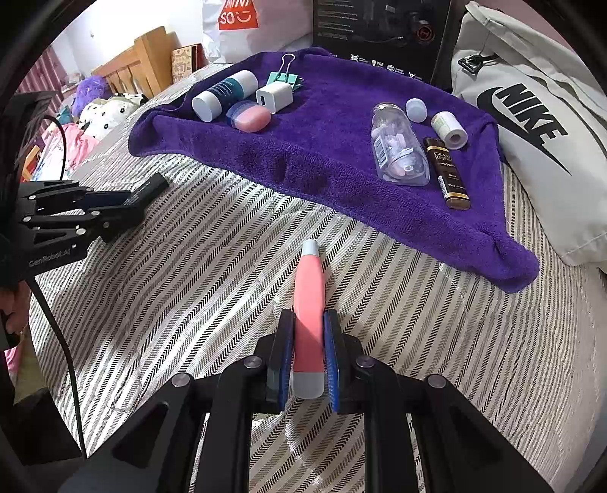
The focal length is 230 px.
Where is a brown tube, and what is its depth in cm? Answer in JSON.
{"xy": [448, 175], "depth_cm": 15.4}
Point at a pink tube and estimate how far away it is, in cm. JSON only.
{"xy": [310, 311], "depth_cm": 11.6}
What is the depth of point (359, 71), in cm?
21.7
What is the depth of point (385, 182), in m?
0.119
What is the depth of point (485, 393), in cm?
9.9
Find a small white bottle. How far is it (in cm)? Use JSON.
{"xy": [450, 129], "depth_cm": 16.4}
